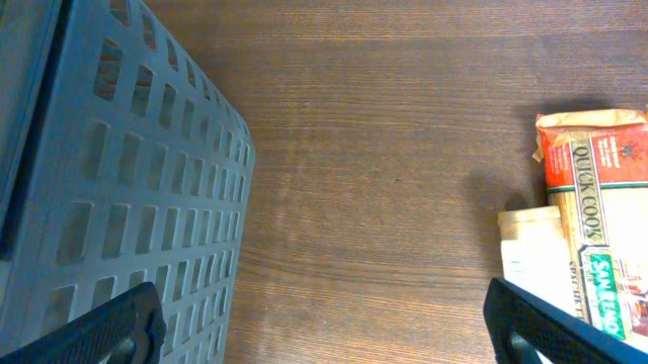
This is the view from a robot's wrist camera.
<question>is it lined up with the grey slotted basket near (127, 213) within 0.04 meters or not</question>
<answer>nope</answer>
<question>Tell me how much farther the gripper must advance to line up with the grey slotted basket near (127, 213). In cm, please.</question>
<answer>7.3 centimeters</answer>
